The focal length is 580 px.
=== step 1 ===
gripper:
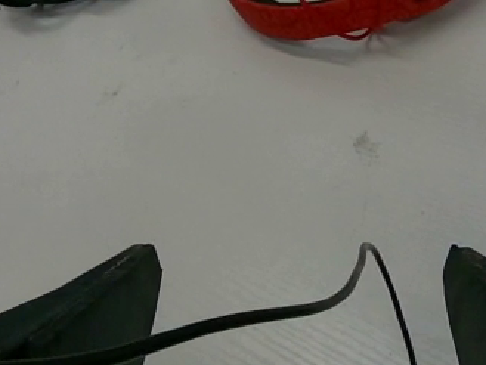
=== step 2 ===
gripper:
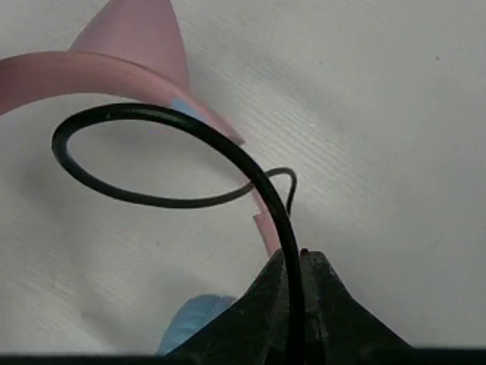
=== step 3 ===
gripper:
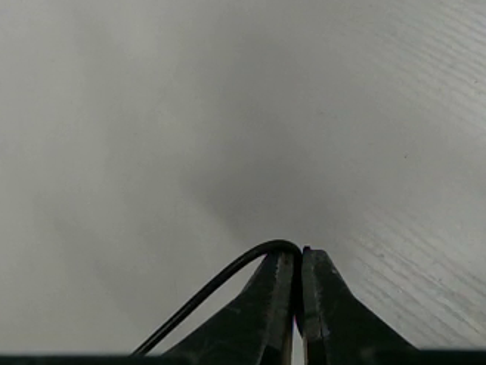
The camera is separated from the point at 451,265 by 21.3 cm.
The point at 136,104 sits 33.5 cm from the camera.
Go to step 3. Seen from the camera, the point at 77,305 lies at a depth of 36.3 cm.
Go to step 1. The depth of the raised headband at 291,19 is 35.9 cm.
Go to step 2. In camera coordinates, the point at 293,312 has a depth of 9.8 cm.
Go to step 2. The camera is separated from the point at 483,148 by 33.7 cm.
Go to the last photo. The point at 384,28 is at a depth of 23.5 cm.
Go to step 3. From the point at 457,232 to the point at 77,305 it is 24.1 cm.
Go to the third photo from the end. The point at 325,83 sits 37.1 cm from the camera.
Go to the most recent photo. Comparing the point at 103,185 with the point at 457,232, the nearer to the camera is the point at 457,232.
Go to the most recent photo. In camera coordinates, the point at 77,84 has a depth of 37.3 cm.
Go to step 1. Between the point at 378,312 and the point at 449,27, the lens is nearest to the point at 378,312.
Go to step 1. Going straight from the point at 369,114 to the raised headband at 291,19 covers 7.7 cm.
